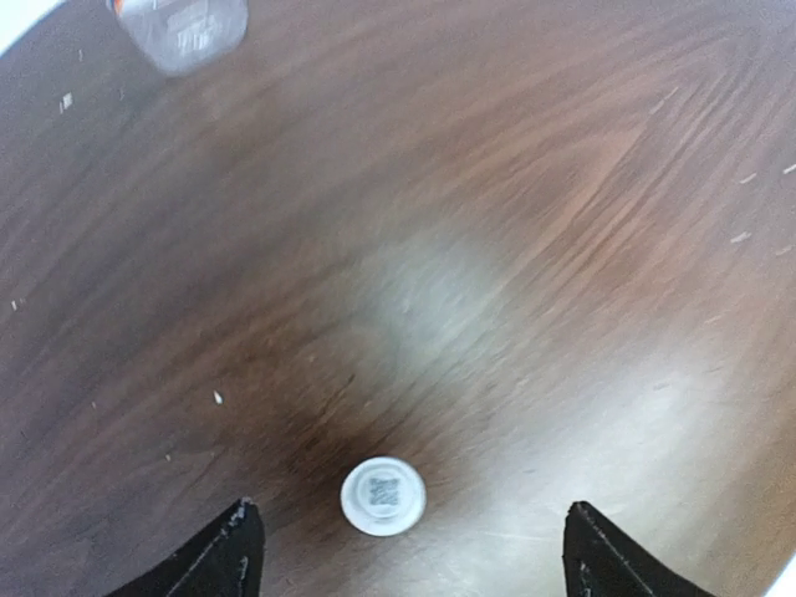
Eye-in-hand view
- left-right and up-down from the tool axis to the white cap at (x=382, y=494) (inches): left by 0.5, down by 1.7
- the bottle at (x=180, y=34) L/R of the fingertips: left
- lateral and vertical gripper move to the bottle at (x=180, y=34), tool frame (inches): left by 4.9, up by 6.0
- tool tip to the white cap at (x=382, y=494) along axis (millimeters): 47
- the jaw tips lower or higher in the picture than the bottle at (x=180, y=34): lower
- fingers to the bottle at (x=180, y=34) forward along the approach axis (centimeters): 14.9
